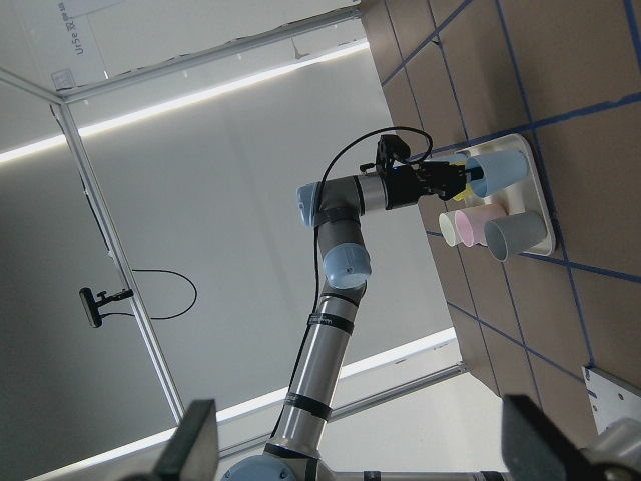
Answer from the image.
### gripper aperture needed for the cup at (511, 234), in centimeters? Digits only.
6.4

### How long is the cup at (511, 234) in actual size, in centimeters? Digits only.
10.0

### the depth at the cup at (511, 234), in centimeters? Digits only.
79.5

